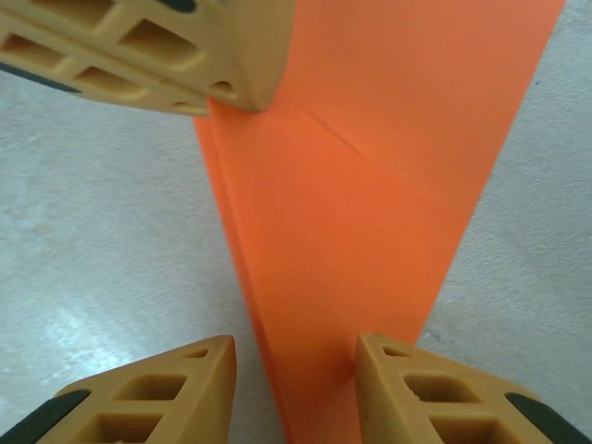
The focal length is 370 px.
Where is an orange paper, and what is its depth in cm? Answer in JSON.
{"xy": [348, 187], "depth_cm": 11.0}
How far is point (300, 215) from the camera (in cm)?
10.8
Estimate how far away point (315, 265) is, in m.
0.107
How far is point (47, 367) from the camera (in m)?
0.108
